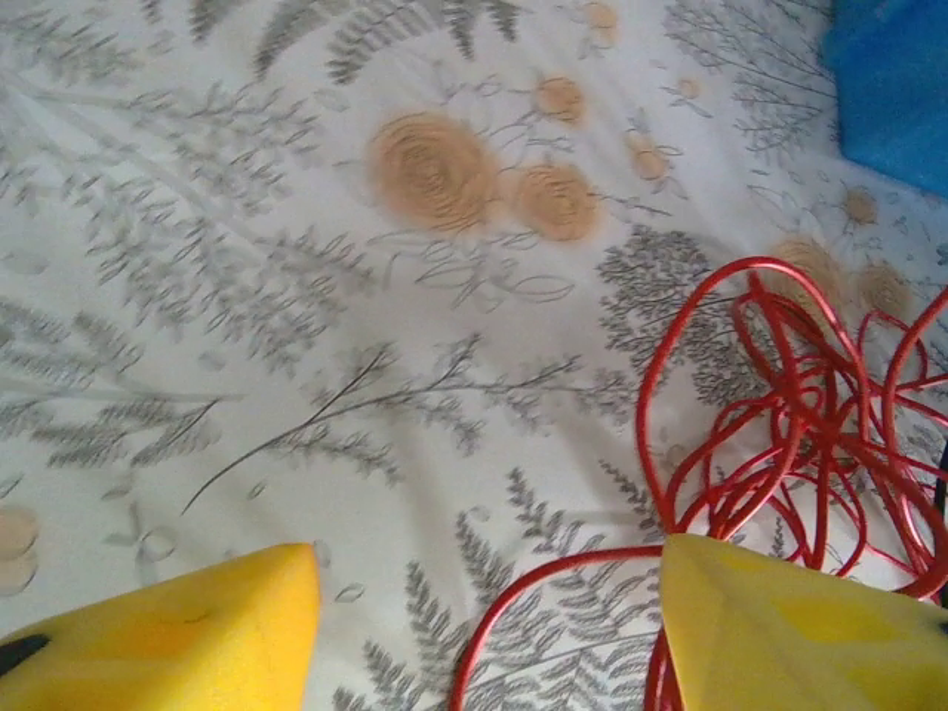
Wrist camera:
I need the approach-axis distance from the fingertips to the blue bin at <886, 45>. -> 186 millimetres more.
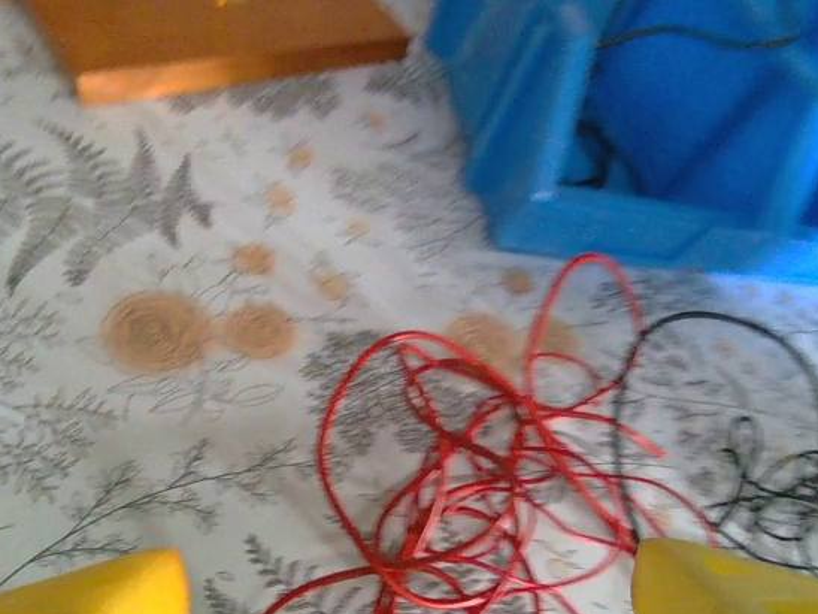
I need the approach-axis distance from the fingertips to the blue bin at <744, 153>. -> 267 millimetres more.
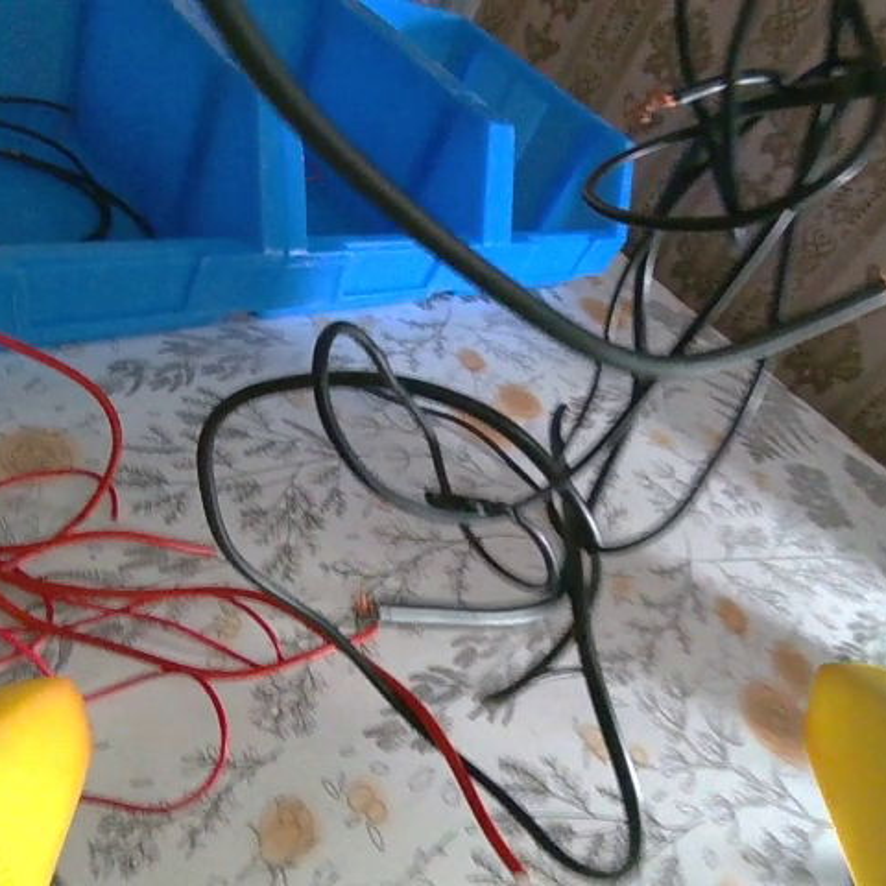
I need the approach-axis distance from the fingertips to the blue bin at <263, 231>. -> 256 millimetres more.
